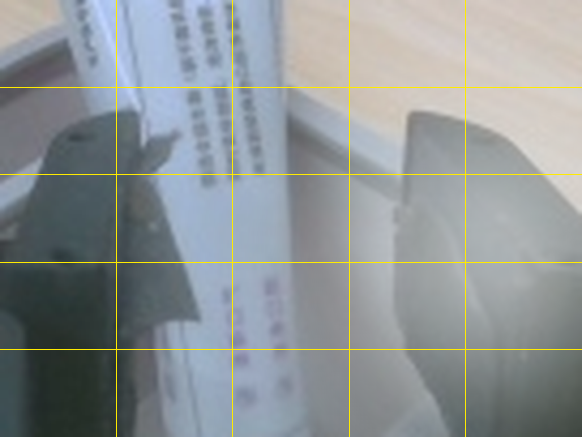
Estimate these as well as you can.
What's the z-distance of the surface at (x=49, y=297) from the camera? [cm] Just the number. 7.2
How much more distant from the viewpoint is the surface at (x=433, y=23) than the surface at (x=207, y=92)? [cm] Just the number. 23.7
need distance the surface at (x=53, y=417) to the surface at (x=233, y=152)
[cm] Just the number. 6.4
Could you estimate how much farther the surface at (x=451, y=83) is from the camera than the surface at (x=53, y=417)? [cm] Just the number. 26.7
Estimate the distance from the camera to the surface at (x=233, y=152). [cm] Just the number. 13.3
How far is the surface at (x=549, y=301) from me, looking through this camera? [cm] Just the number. 7.6
